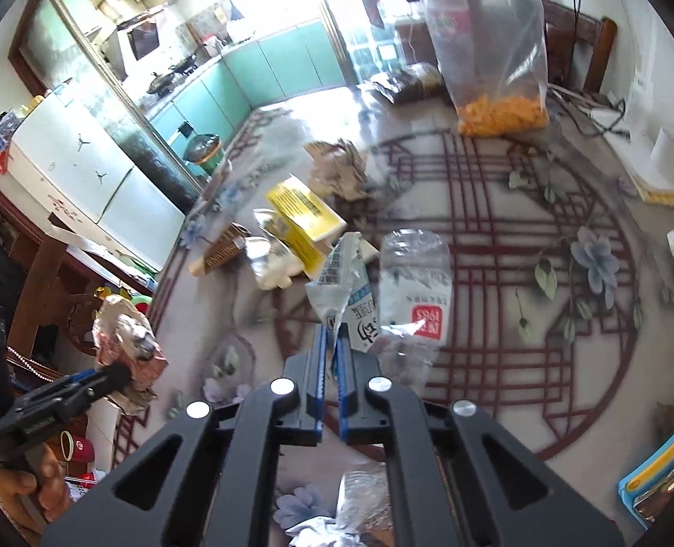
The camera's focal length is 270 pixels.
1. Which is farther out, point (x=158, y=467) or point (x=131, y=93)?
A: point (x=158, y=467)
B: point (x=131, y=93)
B
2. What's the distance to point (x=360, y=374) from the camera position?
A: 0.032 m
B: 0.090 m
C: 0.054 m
B
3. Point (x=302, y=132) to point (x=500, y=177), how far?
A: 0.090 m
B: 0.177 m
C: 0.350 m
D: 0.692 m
C
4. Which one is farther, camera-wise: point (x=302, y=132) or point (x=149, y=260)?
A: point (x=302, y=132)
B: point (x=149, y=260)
B
